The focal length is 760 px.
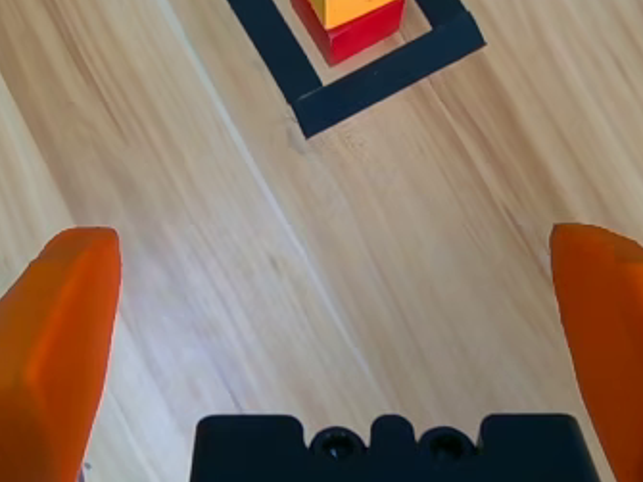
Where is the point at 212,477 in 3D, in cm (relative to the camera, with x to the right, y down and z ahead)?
(-1.1, 2.4, 7.7)

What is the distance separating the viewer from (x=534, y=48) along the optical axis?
1.225ft

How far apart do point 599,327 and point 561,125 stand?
0.858 ft

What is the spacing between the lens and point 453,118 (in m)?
0.370

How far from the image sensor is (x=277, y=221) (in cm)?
36.5

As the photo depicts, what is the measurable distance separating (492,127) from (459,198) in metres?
0.039

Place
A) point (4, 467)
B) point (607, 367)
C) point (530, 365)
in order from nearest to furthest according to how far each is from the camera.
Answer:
point (4, 467)
point (607, 367)
point (530, 365)

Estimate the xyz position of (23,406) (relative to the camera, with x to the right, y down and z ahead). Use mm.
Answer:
(-40, 22, 100)

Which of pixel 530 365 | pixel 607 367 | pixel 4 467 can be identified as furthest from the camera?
pixel 530 365

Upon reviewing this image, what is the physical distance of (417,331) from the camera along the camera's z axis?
0.359 m

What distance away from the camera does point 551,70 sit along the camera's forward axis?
372 mm

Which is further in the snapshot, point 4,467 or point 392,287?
point 392,287

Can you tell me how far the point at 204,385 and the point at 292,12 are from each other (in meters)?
0.189

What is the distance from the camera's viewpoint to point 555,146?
36.8cm

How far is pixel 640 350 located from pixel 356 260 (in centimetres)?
25.1

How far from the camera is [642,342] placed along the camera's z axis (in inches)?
4.47

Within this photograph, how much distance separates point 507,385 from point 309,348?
94 mm

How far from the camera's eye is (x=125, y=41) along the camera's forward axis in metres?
0.375

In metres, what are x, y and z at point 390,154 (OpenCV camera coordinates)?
(0.034, -0.042, 0.368)

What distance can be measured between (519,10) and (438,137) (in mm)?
78

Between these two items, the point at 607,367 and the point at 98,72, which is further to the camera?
the point at 98,72

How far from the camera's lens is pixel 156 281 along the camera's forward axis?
36.2 centimetres

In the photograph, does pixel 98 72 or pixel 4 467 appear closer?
pixel 4 467
